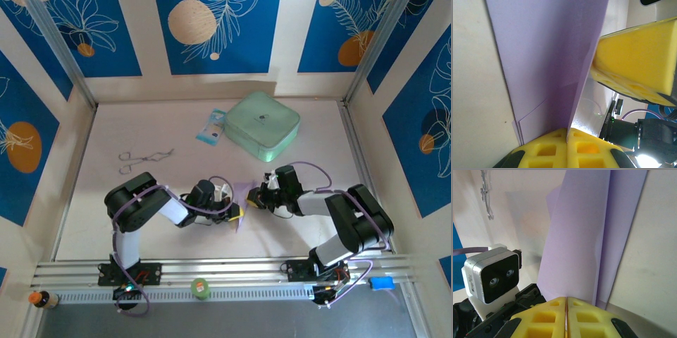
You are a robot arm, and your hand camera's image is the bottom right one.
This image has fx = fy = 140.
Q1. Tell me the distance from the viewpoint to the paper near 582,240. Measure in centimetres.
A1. 9.0 centimetres.

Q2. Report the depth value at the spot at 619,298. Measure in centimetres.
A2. 8.4 centimetres.

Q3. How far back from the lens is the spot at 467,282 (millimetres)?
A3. 124 millimetres.

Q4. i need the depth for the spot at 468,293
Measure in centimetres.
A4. 13.4 centimetres.

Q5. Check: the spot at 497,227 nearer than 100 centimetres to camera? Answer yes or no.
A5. Yes.

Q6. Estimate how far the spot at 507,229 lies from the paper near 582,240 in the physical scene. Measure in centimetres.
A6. 25.4 centimetres.

